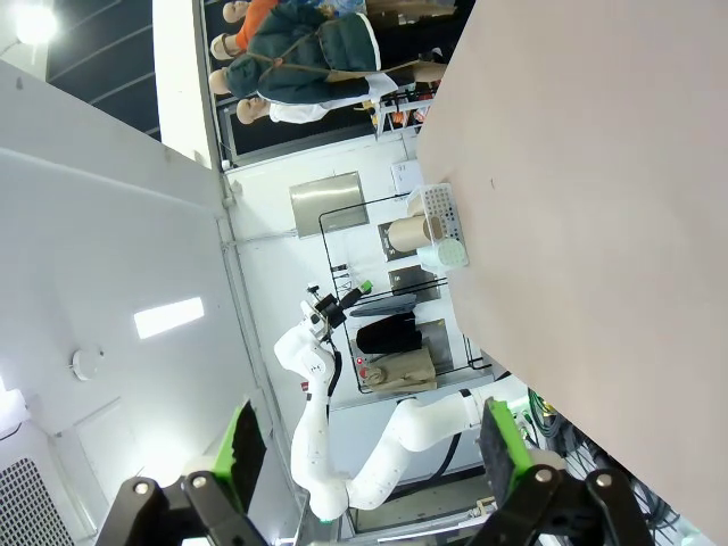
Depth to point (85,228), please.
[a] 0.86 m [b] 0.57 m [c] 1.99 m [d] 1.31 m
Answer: c
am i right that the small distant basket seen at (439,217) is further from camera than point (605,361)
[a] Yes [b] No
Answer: a
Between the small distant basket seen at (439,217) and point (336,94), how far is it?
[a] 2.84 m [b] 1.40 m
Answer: b
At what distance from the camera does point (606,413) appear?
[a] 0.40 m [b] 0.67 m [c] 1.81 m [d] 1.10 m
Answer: a
